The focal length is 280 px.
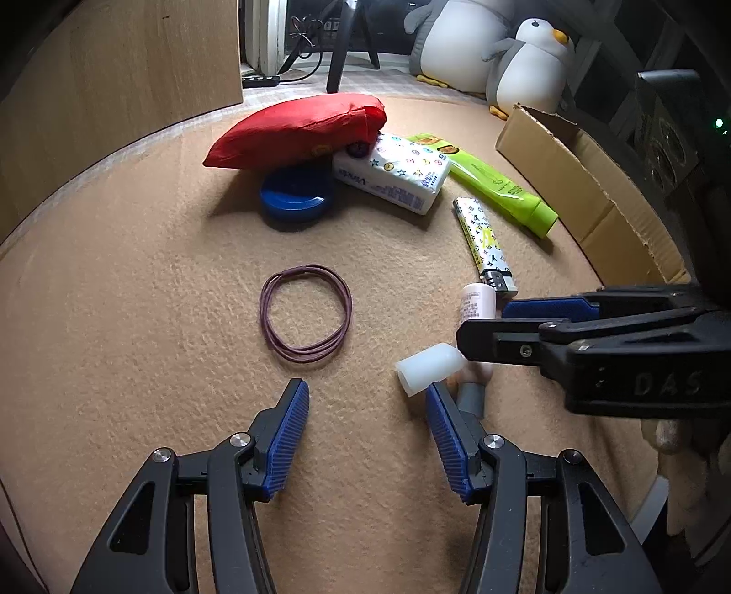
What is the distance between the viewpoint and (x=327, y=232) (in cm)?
16.8

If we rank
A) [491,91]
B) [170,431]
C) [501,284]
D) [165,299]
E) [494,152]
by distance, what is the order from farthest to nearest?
[491,91], [494,152], [501,284], [165,299], [170,431]

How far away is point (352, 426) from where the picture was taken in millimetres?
122

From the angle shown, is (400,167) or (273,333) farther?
(400,167)

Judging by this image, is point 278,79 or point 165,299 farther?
point 278,79

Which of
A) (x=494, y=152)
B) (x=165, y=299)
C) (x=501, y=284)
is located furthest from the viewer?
(x=494, y=152)

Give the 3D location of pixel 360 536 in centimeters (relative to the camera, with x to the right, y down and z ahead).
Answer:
(-0.3, 10.3, 9.8)

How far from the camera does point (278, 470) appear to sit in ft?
0.241

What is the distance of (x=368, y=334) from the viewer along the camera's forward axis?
0.143 meters

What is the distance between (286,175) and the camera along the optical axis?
170mm

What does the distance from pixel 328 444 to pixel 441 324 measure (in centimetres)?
8.6

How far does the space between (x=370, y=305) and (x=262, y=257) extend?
6.8 cm

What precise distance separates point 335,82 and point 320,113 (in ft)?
0.679

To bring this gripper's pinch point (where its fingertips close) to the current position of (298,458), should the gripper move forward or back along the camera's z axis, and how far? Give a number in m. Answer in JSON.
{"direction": "back", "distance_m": 0.019}

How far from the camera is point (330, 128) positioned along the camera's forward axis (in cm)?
14.0

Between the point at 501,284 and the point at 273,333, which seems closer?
the point at 273,333

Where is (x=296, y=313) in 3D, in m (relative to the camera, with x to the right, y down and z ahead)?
(-0.037, 0.001, 0.142)

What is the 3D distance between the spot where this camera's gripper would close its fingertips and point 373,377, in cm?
0.5

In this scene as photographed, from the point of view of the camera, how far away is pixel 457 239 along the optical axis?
0.183 metres

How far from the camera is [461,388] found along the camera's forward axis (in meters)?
0.128

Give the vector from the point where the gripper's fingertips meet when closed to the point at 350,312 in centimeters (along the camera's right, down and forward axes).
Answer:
(-0.8, -3.4, 1.3)

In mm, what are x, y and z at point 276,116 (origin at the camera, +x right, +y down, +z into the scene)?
(-58, -125, 141)

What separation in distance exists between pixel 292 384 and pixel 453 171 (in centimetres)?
20.9

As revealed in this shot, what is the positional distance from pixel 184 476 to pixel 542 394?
18.1cm

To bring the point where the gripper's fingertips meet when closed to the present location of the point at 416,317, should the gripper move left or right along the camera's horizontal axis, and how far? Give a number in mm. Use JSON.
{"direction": "right", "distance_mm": 27}

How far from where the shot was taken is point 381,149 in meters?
0.172

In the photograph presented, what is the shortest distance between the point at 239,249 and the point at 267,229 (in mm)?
22
